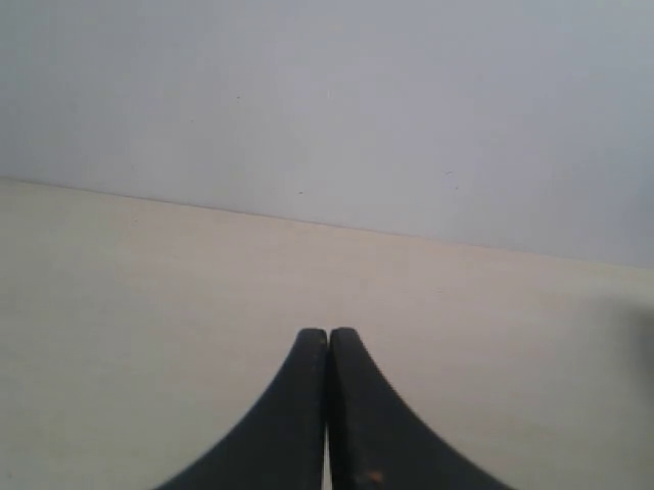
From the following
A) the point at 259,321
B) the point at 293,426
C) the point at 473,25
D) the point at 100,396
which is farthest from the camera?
the point at 473,25

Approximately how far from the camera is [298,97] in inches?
25.58

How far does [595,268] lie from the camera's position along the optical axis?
685mm

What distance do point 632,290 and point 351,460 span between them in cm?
68.9

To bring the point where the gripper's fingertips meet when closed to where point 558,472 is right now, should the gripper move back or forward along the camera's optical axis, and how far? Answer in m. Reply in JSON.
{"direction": "forward", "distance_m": 0.251}

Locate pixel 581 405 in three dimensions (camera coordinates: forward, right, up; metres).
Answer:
(0.438, 0.221, -0.155)

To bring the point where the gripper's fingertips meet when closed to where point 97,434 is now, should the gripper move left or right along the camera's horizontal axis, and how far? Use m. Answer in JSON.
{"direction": "left", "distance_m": 0.162}

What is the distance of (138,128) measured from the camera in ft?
2.285

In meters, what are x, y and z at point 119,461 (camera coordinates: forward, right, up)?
(0.340, -0.138, -0.158)

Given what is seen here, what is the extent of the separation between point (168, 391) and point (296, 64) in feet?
1.360

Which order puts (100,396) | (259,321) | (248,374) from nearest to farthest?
(100,396) < (248,374) < (259,321)

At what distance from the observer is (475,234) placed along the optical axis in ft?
2.314

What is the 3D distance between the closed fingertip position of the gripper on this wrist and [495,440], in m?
0.328

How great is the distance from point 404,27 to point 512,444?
17.89 inches

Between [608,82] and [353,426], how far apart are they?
0.646 m

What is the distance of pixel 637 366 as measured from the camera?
0.497m

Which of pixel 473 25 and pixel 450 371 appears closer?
pixel 450 371

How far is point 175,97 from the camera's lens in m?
0.671

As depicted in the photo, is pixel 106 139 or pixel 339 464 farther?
pixel 106 139

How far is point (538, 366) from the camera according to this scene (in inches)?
18.87

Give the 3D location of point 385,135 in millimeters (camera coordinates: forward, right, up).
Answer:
(657, 79, 118)

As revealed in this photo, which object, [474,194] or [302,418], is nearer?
[302,418]

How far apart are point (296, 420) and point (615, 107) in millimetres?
658

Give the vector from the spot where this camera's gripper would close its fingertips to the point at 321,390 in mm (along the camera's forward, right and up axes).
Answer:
(-31, -2, 5)

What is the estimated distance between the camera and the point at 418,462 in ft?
0.216

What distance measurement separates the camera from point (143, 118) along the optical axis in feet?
2.265

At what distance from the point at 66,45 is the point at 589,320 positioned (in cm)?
72.0
